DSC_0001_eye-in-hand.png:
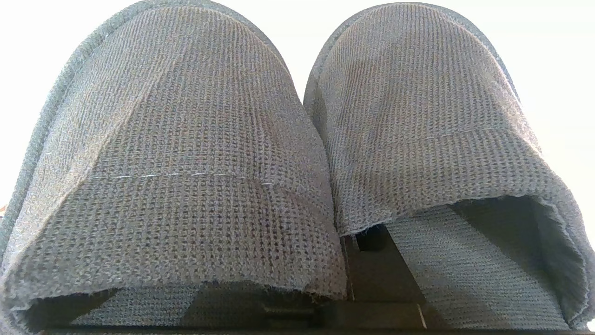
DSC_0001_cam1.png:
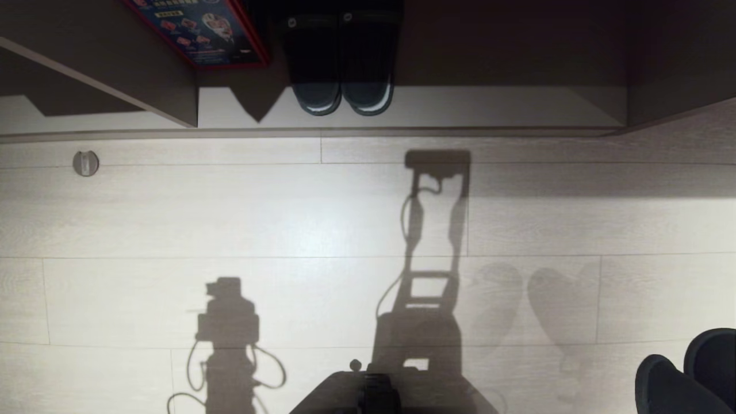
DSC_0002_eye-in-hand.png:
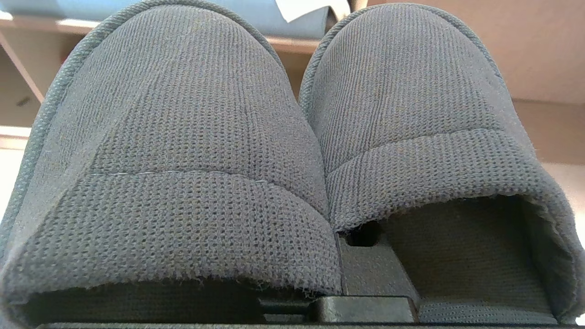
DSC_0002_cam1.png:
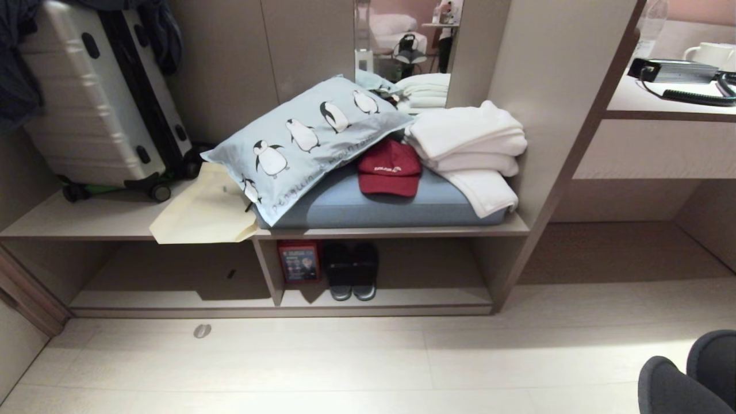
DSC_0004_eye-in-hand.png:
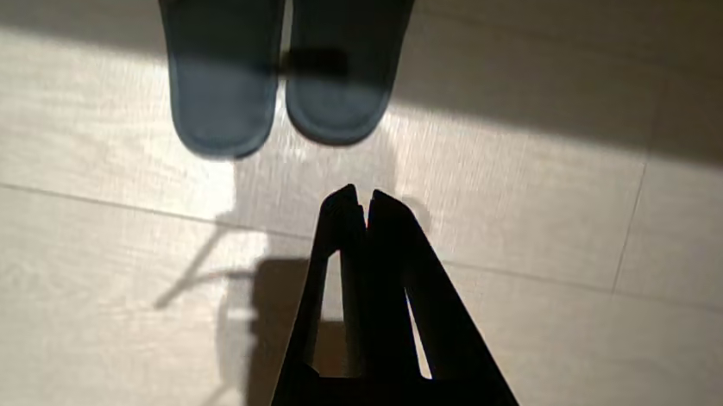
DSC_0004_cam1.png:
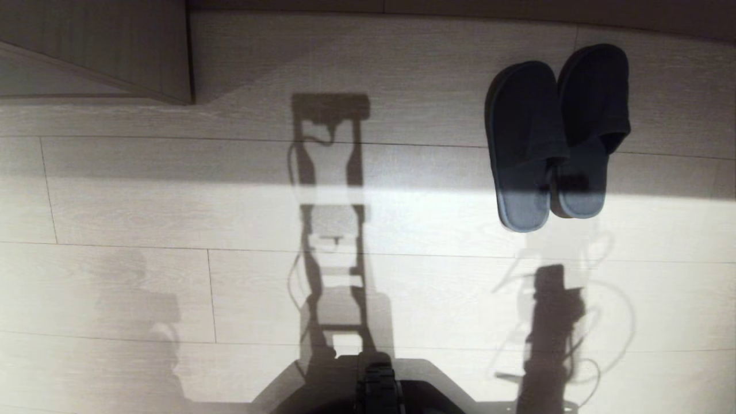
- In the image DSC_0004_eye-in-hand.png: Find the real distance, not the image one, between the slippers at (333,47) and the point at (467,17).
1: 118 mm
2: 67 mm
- 1
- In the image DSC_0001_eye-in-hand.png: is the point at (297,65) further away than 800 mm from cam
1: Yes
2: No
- 2
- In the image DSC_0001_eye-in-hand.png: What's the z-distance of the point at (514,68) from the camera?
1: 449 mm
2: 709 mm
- 1
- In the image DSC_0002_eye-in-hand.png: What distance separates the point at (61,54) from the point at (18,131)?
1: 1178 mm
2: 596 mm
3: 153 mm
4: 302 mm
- 4
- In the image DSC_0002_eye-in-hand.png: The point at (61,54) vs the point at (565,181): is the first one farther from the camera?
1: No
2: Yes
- 1
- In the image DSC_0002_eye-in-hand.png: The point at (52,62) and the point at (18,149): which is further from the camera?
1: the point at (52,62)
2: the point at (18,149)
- 2
